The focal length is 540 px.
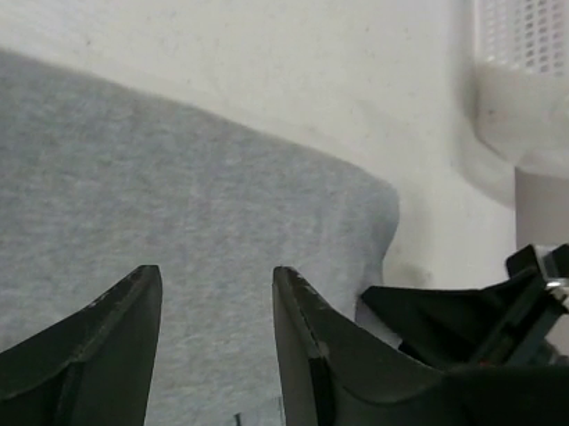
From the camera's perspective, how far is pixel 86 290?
0.219 metres

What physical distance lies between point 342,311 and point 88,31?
0.818 ft

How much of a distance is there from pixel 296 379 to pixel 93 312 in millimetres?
41

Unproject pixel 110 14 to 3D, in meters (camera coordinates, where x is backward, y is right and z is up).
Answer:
(-0.241, -0.080, 0.091)

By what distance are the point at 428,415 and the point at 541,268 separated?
423 millimetres

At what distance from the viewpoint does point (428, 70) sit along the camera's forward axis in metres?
0.534

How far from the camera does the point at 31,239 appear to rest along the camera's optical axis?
0.655 ft

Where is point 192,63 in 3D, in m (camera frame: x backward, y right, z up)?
(-0.282, -0.049, 0.079)

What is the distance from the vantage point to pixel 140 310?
0.118 metres

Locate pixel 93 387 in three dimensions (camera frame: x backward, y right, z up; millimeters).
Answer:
(-79, -29, -27)

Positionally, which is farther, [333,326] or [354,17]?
[354,17]

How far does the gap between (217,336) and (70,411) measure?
220 mm

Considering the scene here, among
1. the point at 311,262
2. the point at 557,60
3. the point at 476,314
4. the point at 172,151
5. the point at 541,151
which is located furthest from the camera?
the point at 541,151

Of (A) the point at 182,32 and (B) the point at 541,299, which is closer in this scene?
(A) the point at 182,32

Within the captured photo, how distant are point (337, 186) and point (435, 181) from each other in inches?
7.02

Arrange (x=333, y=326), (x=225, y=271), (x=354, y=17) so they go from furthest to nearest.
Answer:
(x=354, y=17) → (x=225, y=271) → (x=333, y=326)

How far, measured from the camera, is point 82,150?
0.223 meters

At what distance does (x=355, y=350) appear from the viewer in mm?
87

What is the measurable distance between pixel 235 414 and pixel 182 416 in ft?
0.131

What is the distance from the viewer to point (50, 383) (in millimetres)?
68

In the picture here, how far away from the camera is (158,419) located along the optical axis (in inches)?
9.79

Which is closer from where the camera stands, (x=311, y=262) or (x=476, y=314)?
(x=311, y=262)

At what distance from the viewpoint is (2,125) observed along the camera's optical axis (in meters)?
0.195
